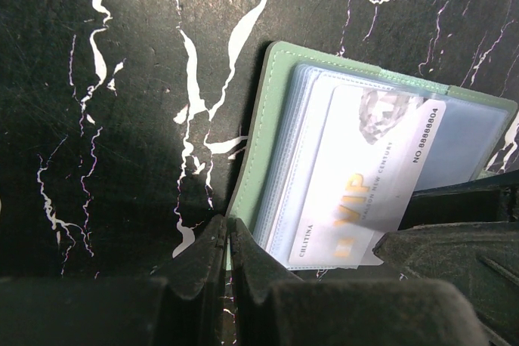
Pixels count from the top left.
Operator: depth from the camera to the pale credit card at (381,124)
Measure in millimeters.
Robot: 139
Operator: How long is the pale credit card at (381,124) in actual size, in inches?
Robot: 3
